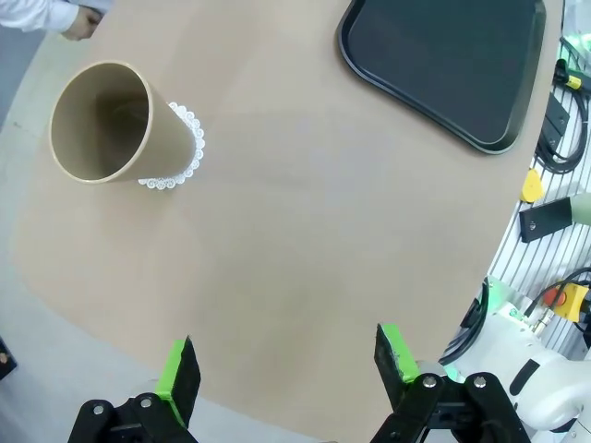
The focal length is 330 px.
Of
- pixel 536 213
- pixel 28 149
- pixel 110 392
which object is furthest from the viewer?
pixel 110 392

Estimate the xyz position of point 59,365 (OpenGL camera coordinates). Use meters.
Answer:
(-1.055, -0.631, -1.191)

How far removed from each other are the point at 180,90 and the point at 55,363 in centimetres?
149.8

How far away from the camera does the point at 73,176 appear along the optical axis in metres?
0.185

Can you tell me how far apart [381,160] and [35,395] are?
187.7 centimetres

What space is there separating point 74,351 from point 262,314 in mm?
1310

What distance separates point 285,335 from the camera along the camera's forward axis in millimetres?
365

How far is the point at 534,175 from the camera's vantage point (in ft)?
1.630

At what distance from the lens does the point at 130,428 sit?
0.263 ft

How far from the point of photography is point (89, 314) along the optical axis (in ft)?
1.143

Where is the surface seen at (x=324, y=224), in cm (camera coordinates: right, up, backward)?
(3.7, 0.4, -35.5)

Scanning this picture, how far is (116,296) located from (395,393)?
340mm

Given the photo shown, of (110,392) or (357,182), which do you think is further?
(110,392)

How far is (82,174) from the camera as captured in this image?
19.8 centimetres

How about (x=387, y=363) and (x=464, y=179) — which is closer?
(x=387, y=363)

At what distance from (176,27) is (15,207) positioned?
4.425 ft

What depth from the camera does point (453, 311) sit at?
1.233ft

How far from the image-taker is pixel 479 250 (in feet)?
1.213

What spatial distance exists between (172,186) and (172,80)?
4.68 inches

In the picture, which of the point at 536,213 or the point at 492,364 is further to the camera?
the point at 536,213

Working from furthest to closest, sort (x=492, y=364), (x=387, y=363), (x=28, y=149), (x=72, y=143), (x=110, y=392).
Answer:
(x=110, y=392)
(x=28, y=149)
(x=492, y=364)
(x=72, y=143)
(x=387, y=363)

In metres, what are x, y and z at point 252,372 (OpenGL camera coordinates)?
(-0.043, -0.169, -0.368)

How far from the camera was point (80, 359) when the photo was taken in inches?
47.03
